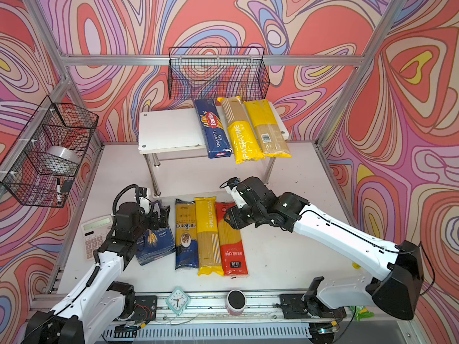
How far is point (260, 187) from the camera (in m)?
0.59
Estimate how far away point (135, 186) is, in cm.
65.8
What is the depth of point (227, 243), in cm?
86.5
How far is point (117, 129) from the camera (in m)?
1.20
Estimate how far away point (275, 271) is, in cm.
83.0
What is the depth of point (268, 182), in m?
1.00
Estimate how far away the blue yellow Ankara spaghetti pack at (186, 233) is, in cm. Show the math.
True size ≈ 26.5 cm
Opposite edges: (186, 200), (186, 266)
Apparent size = 266 - 200 = 66 px
Focal length ≈ 230 px
Depth = focal length * true size / apparent size = 230 * 26.5 / 66 = 92.3 cm
